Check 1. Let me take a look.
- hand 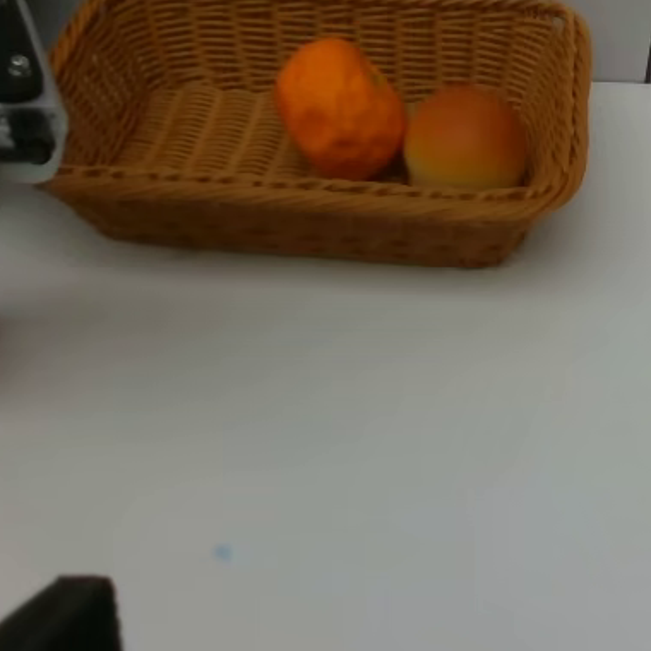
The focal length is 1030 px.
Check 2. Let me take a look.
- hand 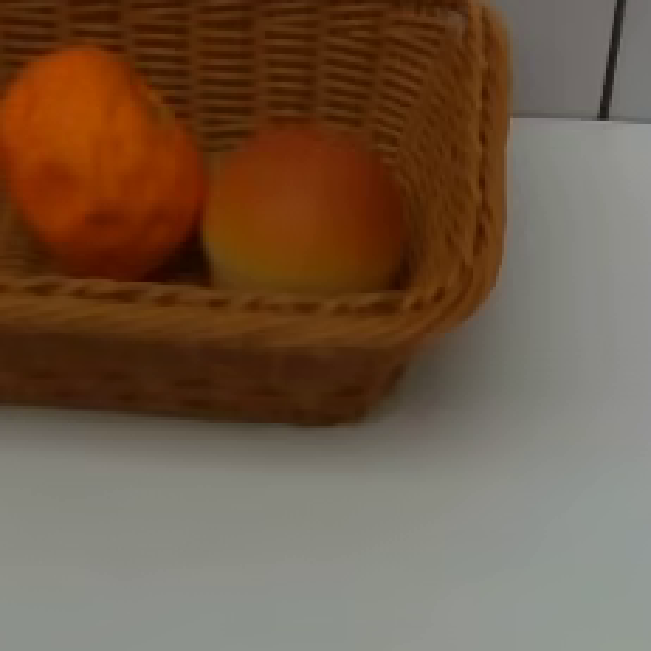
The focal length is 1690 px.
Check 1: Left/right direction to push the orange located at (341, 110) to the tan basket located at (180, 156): left.
